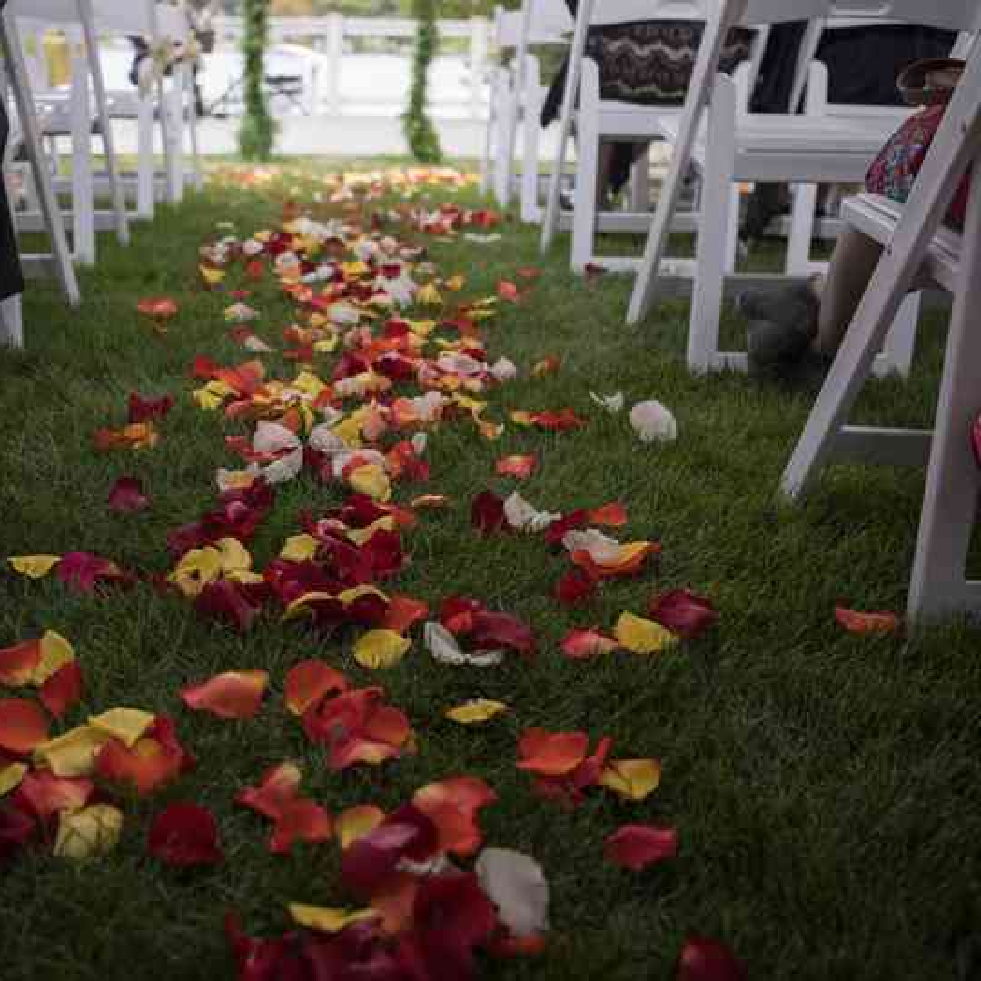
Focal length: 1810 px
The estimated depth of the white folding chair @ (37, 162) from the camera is 277 cm.
